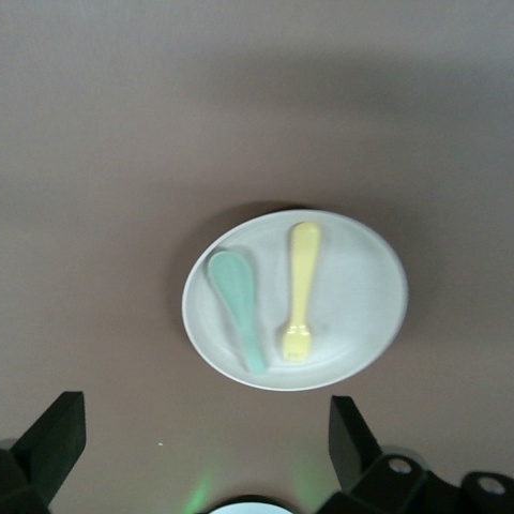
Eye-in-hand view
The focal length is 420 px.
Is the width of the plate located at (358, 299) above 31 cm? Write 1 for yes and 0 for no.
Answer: 0
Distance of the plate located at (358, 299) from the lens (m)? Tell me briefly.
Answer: Seen from the camera, the plate located at (358, 299) lies at a depth of 0.395 m.
